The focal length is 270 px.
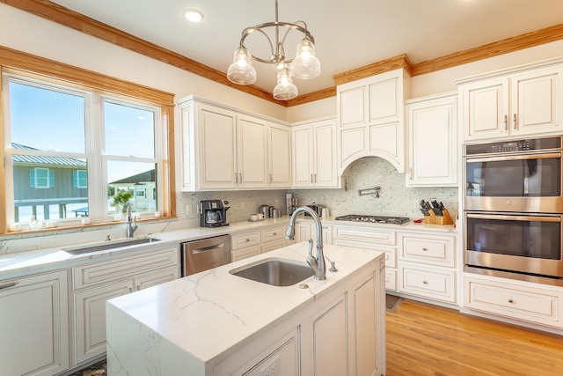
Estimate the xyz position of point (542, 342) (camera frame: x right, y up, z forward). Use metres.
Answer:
(2.26, -1.34, 2.30)

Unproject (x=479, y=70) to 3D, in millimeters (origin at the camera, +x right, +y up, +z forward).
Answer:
(2321, 1369, 3104)

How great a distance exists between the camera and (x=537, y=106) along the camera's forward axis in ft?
7.84

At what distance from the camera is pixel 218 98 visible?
12.1ft

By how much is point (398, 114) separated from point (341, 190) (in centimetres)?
143

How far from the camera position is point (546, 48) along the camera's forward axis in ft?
9.05

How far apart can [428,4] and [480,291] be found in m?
2.75

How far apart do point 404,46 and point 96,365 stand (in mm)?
4273

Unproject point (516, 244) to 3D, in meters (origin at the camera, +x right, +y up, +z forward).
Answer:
(2.19, -0.52, 2.47)

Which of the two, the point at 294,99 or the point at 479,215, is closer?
the point at 479,215

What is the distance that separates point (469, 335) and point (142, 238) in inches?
127

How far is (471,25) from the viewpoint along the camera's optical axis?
104 inches

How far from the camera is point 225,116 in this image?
335 centimetres

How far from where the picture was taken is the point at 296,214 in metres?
1.48

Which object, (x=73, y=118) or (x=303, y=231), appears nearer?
(x=73, y=118)

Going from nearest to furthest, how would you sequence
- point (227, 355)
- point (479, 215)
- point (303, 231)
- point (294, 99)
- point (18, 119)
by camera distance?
point (227, 355) < point (18, 119) < point (479, 215) < point (303, 231) < point (294, 99)

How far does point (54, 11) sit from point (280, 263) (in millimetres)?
2845

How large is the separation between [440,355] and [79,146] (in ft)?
12.1

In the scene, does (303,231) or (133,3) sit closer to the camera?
(133,3)

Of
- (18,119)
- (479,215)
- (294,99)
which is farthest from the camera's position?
(294,99)

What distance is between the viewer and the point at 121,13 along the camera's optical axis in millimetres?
2385

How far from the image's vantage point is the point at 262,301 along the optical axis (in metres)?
1.15

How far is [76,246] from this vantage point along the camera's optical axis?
7.59ft
